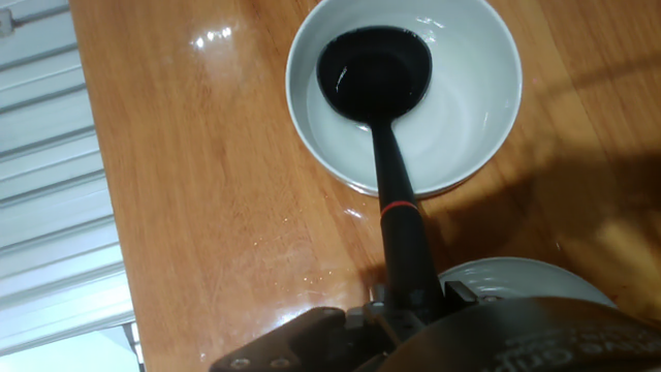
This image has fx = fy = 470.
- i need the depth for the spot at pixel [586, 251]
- 40.5 centimeters.
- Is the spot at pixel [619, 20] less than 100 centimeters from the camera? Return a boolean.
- true
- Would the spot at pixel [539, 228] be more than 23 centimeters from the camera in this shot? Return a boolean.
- true
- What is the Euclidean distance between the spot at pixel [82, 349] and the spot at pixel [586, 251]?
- That's roughly 44.3 centimeters.
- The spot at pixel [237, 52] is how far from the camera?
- I'd estimate 45.7 centimeters.
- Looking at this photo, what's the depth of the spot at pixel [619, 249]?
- It's about 40.4 centimeters away.
